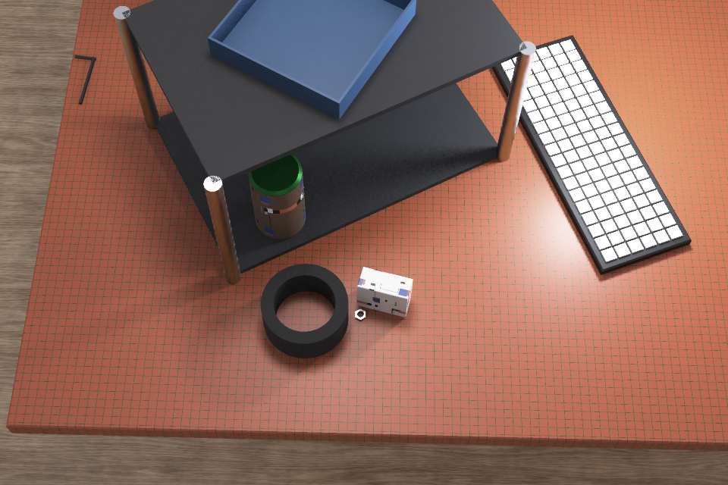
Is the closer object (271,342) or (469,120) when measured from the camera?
(271,342)

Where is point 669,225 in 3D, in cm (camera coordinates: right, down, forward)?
(40.0, -2.2, 143.0)

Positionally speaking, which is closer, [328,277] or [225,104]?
[225,104]

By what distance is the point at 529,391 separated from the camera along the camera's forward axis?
134.0 cm

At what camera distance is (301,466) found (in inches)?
79.02

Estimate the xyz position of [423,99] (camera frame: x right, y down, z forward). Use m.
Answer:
(0.083, -0.200, 1.528)

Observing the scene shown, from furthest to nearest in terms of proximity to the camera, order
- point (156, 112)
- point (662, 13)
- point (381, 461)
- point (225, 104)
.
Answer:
point (381, 461) > point (662, 13) > point (156, 112) > point (225, 104)

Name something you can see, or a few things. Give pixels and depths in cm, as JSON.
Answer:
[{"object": "hex key", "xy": [89, 74], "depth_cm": 154.6}]

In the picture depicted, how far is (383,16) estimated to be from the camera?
1.302 meters

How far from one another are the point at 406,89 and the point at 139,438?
3.447ft

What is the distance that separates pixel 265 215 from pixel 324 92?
198 mm

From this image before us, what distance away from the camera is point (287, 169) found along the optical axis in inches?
52.39

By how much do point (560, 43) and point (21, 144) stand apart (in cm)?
126.1

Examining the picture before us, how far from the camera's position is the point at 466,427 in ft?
4.325

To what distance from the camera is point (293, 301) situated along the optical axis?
139.2 centimetres

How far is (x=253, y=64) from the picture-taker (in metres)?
1.241

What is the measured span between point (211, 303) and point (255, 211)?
0.129m

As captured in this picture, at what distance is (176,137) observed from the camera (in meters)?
1.495
